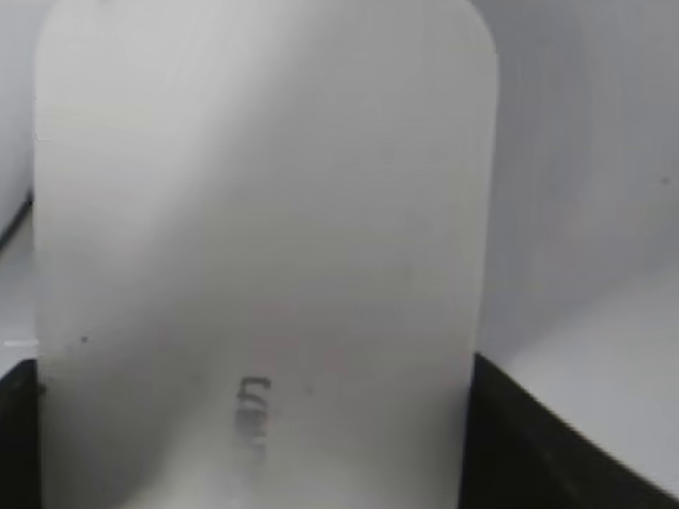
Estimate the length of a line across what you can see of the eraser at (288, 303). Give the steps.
Real size ~ 6.0 cm
Edges: (41, 298), (478, 307)
Size in pixels = sqrt((478 - 41)**2 + (307 - 298)**2) = 437 px
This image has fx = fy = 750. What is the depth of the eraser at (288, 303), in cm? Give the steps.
Depth = focal length * real size / size in pixels = 750 * 6.0 / 437 = 10.3 cm
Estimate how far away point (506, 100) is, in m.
0.129
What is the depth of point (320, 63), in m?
0.098
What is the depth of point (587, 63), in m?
0.127
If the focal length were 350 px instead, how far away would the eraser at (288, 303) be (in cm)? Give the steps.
Depth = focal length * real size / size in pixels = 350 * 6.0 / 437 = 4.8 cm
